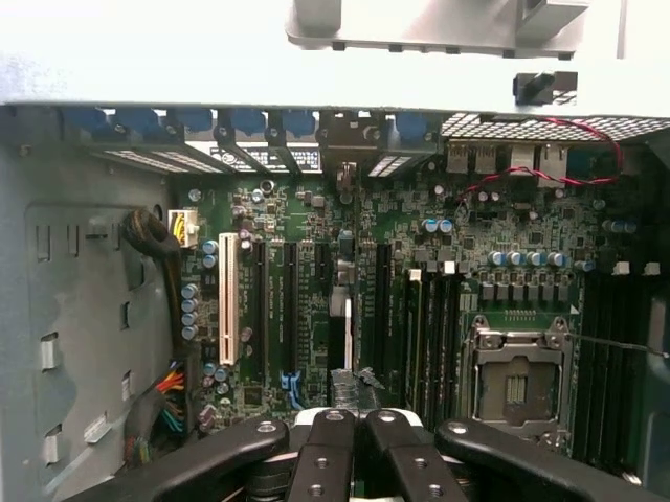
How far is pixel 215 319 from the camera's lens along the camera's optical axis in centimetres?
27.9

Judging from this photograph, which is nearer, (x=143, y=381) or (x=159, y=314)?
(x=143, y=381)

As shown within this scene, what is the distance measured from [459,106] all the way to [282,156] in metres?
0.093

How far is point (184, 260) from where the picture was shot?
276 millimetres

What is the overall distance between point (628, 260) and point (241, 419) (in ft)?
0.937

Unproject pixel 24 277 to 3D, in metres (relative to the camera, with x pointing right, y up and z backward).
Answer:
(-0.111, -0.008, -0.146)

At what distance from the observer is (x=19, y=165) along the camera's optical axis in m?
0.143

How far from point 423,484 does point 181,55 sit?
12.7 centimetres

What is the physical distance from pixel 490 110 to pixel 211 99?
3.30 inches

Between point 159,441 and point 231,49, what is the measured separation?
0.220 meters

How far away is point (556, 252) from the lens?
0.277 m

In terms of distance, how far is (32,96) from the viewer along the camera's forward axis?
0.121 meters

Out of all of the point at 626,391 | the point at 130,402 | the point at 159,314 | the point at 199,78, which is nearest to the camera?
the point at 199,78

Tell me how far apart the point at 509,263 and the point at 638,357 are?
0.380 ft

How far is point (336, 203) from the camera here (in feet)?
0.899

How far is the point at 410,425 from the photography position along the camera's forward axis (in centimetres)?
10.8

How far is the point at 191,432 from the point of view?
26.3 centimetres

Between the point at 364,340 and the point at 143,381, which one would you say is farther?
the point at 364,340

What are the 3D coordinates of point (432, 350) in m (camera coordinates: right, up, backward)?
(0.067, -0.065, -0.279)

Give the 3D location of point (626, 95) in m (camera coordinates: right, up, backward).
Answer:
(0.088, 0.048, -0.123)

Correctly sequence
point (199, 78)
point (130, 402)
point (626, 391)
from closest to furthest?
point (199, 78)
point (130, 402)
point (626, 391)

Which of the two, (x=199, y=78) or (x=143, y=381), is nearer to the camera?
(x=199, y=78)

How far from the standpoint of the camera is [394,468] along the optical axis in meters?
0.084
